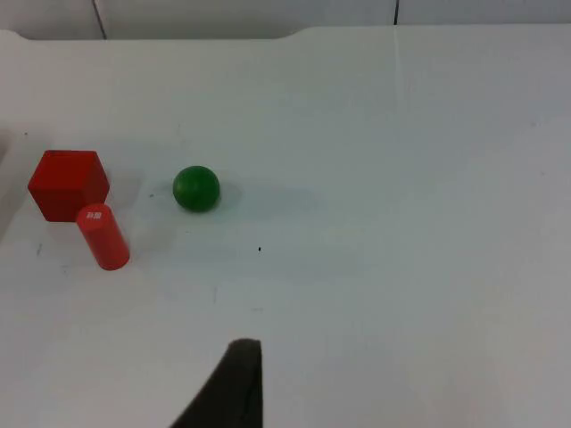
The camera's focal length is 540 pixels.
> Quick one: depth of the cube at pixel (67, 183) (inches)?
19.3
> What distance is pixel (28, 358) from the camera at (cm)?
43.4
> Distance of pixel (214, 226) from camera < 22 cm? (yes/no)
No
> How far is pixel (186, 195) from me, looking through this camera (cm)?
50.4
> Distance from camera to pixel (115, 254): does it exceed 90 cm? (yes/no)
No
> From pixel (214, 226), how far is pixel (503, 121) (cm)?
33.6
